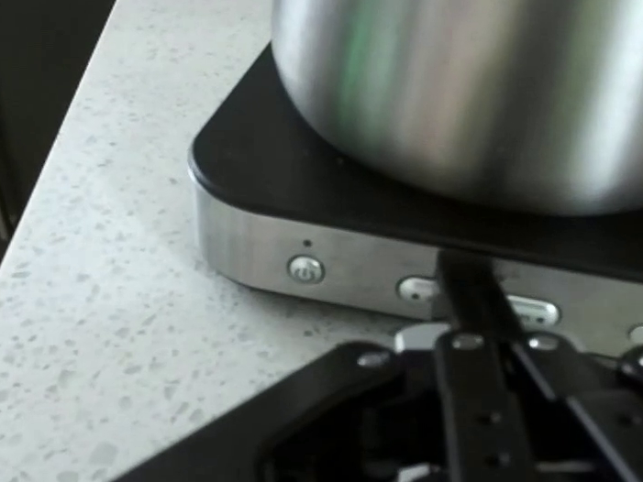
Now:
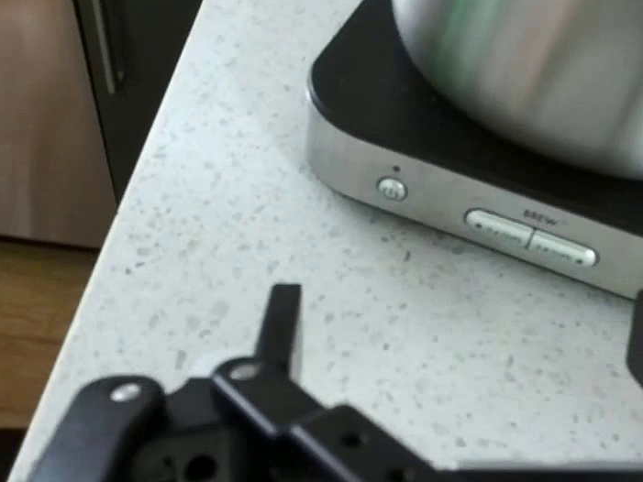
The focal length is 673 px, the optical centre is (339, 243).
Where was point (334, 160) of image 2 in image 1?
[234, 247]
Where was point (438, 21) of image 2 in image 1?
[333, 74]
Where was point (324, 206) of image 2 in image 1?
[229, 305]
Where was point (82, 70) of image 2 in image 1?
out of view
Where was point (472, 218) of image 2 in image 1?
[407, 289]
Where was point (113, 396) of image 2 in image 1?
on the gripper
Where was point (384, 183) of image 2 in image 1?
[296, 264]
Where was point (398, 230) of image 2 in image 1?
[322, 320]
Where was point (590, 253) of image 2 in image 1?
[550, 308]
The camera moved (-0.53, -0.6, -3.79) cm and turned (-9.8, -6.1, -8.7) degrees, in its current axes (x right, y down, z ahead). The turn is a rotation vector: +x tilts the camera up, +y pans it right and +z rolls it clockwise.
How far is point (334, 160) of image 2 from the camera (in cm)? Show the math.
Same point in image 1: (234, 247)
Lens distortion: small
With the camera's turn undone = (234, 247) rotated by (9.8, 6.1, 8.7) degrees = (315, 121)
Disparity in y = 121 - 160 = -39 px
Pixels from centre = 121 - 243 = -122 px
Depth = (focal length * move down - pixels from centre * move ahead) / disparity = (673 * (-0.6) - (-122) * (-3.79)) / (-39) = (-403.8 - 462.38) / (-39) = -866.18 / (-39) = 22.2 cm
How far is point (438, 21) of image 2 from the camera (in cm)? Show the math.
Same point in image 1: (333, 74)
Lens distortion: small
With the camera's turn undone = (333, 74) rotated by (9.8, 6.1, 8.7) degrees = (443, -50)
Disparity in y = -50 - 21 = -71 px
Pixels from centre = -50 - 243 = -293 px
Depth = (focal length * move down - pixels from centre * move ahead) / disparity = (673 * (-0.6) - (-293) * (-3.79)) / (-71) = (-403.8 - 1110.47) / (-71) = -1514.27 / (-71) = 21.3 cm
